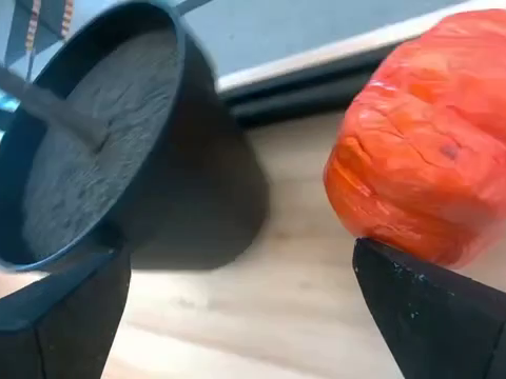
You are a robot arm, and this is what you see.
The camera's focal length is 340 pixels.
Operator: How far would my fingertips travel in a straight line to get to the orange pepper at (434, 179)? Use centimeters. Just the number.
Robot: 5.7
